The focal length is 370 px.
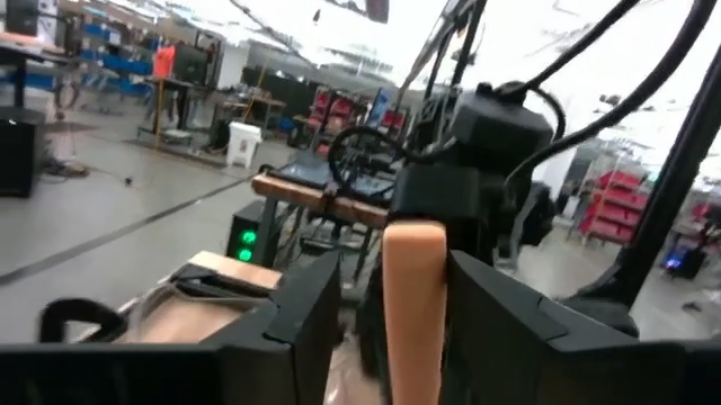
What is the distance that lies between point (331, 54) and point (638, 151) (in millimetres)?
4443

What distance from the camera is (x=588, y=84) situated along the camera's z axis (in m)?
4.45

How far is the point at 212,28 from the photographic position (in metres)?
5.20

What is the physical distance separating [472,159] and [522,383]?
180 mm

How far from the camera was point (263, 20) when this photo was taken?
5.14 meters

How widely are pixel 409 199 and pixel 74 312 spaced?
0.52 meters

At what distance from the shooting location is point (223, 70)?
17.543ft

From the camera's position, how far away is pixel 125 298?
1.94 m

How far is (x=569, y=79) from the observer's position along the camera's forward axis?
14.702 ft

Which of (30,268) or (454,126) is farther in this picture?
(30,268)

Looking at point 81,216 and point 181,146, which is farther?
point 181,146

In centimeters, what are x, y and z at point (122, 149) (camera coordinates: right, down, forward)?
(-305.8, -71.6, 459.6)

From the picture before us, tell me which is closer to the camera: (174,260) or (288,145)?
(174,260)

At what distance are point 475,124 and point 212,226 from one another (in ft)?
10.65

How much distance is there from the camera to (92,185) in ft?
10.71

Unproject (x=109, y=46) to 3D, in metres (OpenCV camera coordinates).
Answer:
(-3.563, -2.238, 5.081)

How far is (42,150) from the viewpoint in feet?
9.18
